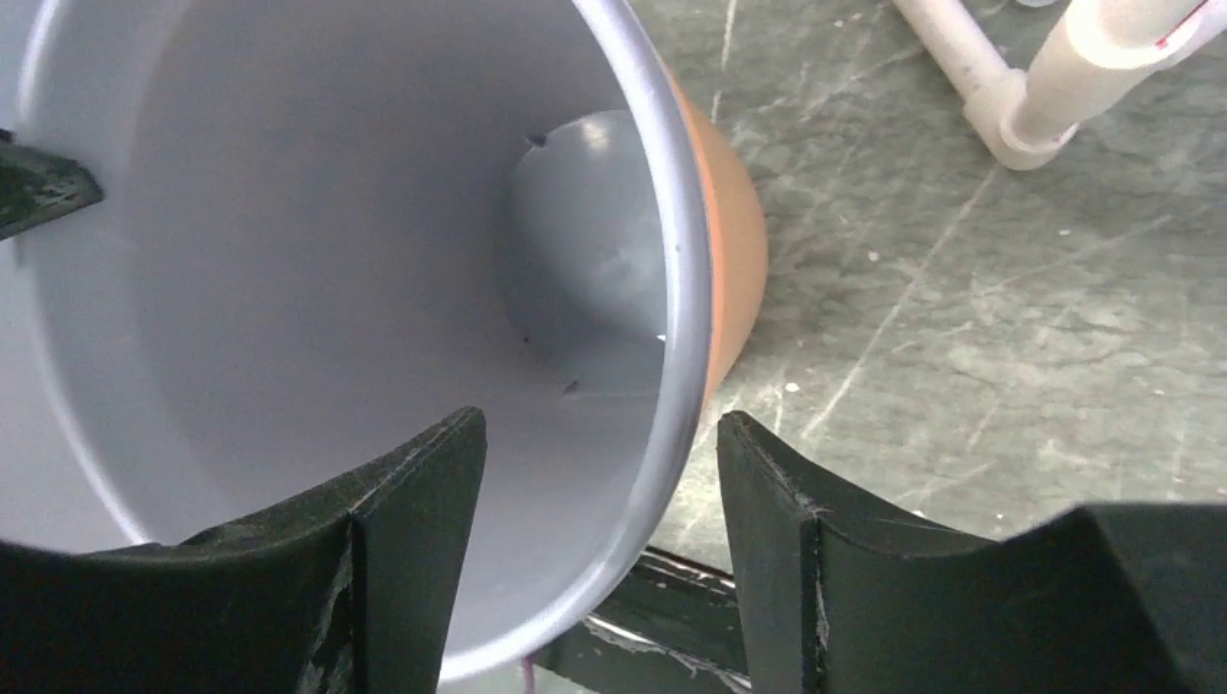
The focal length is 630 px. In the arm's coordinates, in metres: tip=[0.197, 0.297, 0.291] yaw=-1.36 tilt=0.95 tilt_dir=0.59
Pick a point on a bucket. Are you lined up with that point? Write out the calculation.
Bucket: pixel (313, 288)
Going straight down, the gripper lands at: (819, 367)
Error right in the image ≈ -0.186 m
Error up in the image ≈ 0.042 m
Image right, in the arm's axes = (cos(yaw), sin(yaw)) = (cos(-1.36), sin(-1.36)) = (0.209, -0.978)
Image up, in the arm's axes = (-sin(yaw), cos(yaw)) = (0.978, 0.209)
Move = error right · image right + error up · image up = -0.186 · (0.209, -0.978) + 0.042 · (0.978, 0.209) = (0.002, 0.191) m
Target = tip + move = (0.197, 0.297) + (0.002, 0.191) = (0.199, 0.488) m
Length of the move = √(0.002² + 0.191²) = 0.191 m
Lined up (within 0.02 m)? 0.191 ≥ 0.02, so no
